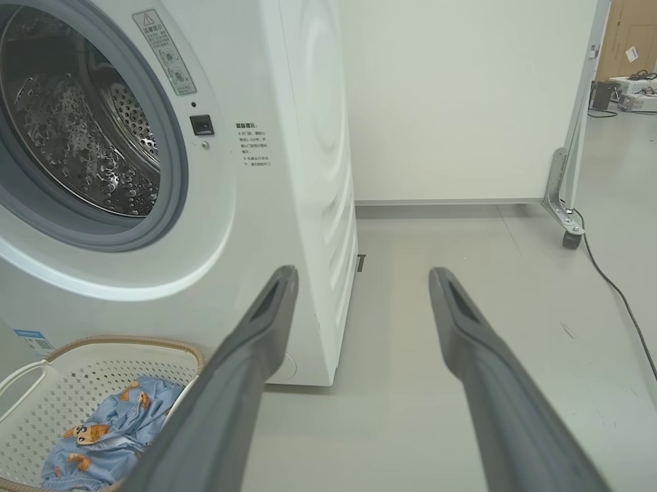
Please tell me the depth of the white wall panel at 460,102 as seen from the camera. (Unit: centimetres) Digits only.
88.2
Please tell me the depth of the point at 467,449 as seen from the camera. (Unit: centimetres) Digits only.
47.4
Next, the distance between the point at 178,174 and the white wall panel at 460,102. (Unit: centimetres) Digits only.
75.6
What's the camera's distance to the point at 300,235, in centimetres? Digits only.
41.3
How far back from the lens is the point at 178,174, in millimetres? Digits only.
419
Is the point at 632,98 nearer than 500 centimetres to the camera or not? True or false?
True
